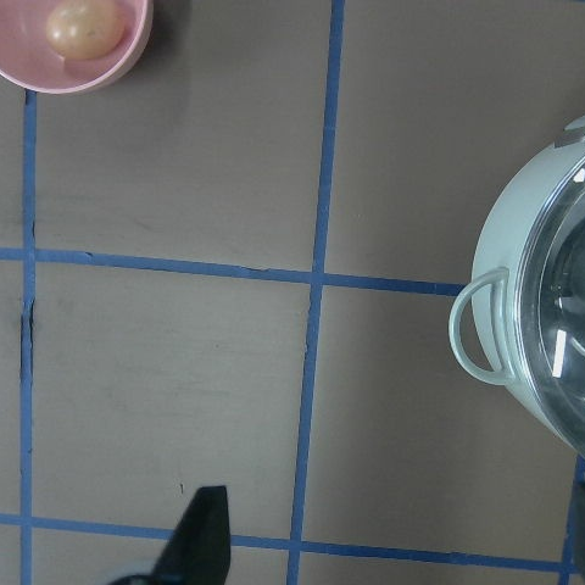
If the gripper pushed the egg located at (83,26) sideways away from itself, which way would the egg located at (83,26) slide, right or left, from the camera's view?
1) left 2) right
1
Does the part of the pot located at (507,232) fall inside the right half of the frame?
1) no 2) yes
2
